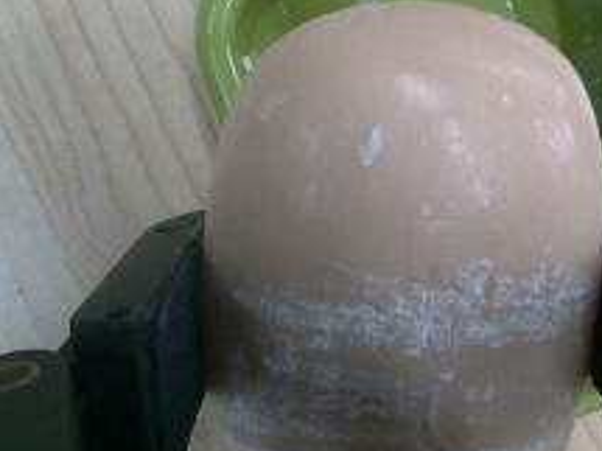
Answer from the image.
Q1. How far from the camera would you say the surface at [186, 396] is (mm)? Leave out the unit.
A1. 81

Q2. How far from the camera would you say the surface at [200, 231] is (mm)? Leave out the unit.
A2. 91

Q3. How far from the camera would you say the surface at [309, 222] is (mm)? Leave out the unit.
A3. 71

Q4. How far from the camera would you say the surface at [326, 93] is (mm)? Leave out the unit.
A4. 71

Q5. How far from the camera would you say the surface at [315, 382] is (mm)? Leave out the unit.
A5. 76

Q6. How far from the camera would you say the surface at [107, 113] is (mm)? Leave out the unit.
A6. 157

